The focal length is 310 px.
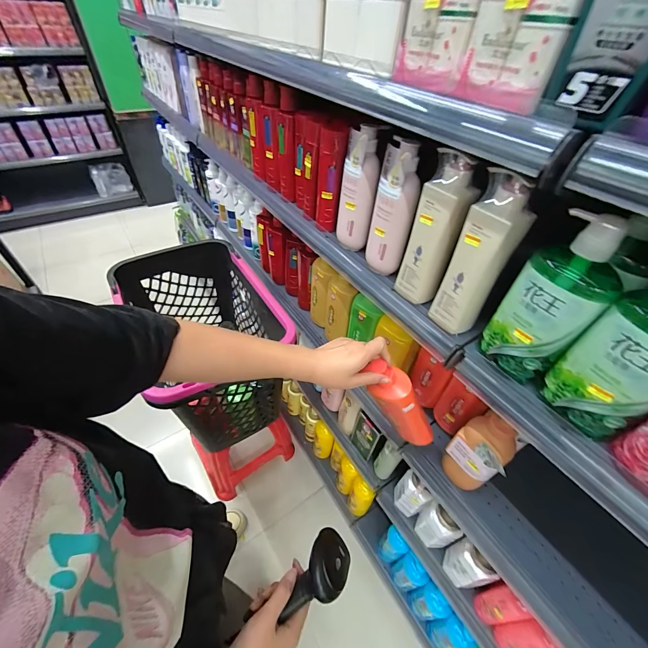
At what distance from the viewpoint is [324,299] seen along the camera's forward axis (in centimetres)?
83.8

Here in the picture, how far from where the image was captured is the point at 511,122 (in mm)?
301

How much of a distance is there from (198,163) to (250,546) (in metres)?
1.578

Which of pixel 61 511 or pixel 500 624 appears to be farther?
pixel 500 624

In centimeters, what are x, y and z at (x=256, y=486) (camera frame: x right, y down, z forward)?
(-29.5, 70.9, 135.0)

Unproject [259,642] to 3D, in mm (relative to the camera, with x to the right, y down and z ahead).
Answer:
(-78, 381, 370)

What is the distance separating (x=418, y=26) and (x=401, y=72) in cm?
4.6

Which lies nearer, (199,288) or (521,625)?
(521,625)

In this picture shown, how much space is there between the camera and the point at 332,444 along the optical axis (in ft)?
3.858

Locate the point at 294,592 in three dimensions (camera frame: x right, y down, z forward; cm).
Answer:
(-3.9, 35.6, 40.9)

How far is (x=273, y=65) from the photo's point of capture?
1.952ft

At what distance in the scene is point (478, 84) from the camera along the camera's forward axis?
1.039 feet

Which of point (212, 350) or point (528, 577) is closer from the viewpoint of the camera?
point (212, 350)

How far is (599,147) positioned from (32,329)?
1.615ft

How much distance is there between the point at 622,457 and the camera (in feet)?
1.123

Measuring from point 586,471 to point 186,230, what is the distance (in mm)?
2149

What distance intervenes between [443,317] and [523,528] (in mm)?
456

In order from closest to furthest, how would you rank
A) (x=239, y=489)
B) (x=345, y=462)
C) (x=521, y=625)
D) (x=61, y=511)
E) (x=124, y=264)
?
(x=61, y=511) → (x=521, y=625) → (x=124, y=264) → (x=345, y=462) → (x=239, y=489)

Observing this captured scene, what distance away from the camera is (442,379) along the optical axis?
66.4 centimetres

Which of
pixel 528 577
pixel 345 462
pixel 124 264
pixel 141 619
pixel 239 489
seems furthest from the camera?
pixel 239 489

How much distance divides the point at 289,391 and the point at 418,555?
2.326 feet

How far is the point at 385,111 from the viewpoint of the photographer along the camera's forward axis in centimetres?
40.1

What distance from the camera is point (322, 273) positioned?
31.88 inches
